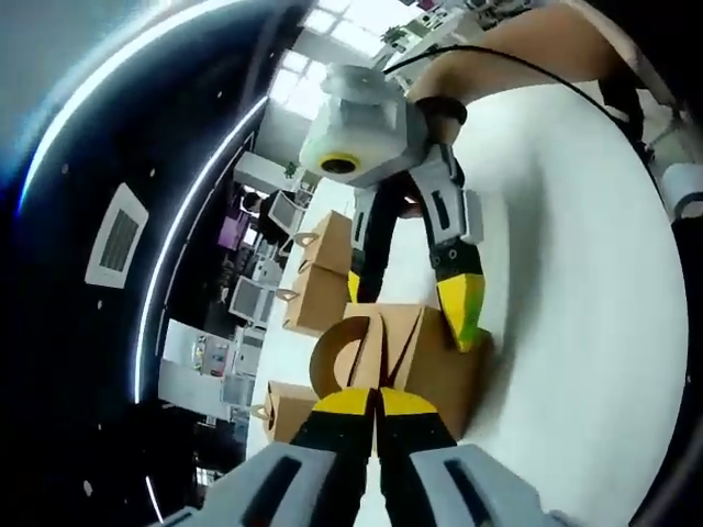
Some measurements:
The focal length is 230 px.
Not the pixel distance, the real one: how far is the spot at (320,200) from the spot at (506,227)?
(A) 437 millimeters (B) 879 millimeters
(B) 879 millimeters

Depth-wise, the spot at (375,159) or the spot at (320,200): which comes first?
(A) the spot at (320,200) (B) the spot at (375,159)
(B) the spot at (375,159)

Which is the more distant of the spot at (292,167) and the spot at (520,287)?
(A) the spot at (520,287) (B) the spot at (292,167)
(B) the spot at (292,167)

In this image, which is closer: the spot at (506,227) or the spot at (296,88)?
(A) the spot at (506,227) (B) the spot at (296,88)
(A) the spot at (506,227)

Let me know the depth of the spot at (219,441).
(A) 3224 millimeters (B) 4743 millimeters
(A) 3224 millimeters

Tell me the distance between the spot at (520,287) and the spot at (219,441).
(A) 11795 millimeters (B) 2666 millimeters (C) 5608 millimeters
(C) 5608 millimeters

Not the pixel distance, the real one: how far is the spot at (292,167) from the spot at (375,159)?
(A) 4572 millimeters (B) 2736 millimeters
(A) 4572 millimeters

